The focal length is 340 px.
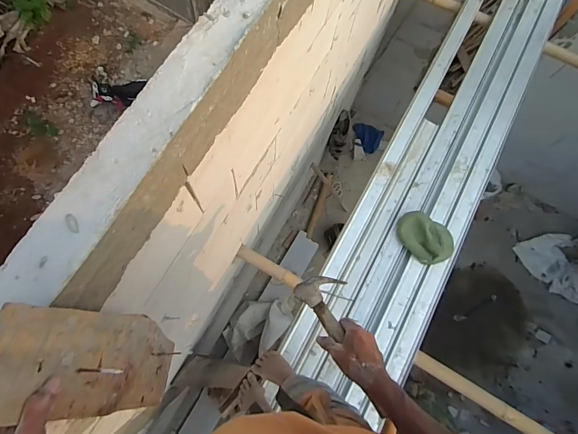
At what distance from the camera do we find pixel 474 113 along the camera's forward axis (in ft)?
5.921

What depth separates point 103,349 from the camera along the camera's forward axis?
1.372 feet

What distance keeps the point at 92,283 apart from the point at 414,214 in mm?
1395

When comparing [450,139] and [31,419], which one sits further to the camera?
[450,139]

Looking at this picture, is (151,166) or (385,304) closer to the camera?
(151,166)

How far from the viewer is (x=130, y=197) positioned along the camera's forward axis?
0.384 m

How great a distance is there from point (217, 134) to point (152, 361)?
388 mm

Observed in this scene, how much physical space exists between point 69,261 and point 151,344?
240 mm

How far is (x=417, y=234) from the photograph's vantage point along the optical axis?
1545 mm

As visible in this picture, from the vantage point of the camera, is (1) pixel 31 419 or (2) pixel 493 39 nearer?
(1) pixel 31 419

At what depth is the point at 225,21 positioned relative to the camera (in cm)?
45.9

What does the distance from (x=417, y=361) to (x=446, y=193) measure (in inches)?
29.11

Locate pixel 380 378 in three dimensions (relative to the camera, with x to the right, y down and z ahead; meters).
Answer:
(0.129, 0.235, 0.546)

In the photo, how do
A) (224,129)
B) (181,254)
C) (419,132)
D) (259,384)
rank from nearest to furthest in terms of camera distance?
1. (224,129)
2. (181,254)
3. (259,384)
4. (419,132)

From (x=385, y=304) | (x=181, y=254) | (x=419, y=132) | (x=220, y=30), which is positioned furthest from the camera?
(x=419, y=132)

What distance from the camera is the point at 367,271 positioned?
1529 mm

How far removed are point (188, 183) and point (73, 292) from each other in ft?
0.778

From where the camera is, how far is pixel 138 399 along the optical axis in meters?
0.514

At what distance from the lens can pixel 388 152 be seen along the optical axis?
1.702 m

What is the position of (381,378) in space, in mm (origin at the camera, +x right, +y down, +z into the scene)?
(131, 234, 545)

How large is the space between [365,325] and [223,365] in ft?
2.981

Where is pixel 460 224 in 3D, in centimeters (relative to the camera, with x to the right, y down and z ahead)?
(76.4, 2.5, 165.7)

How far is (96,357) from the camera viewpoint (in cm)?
40.6
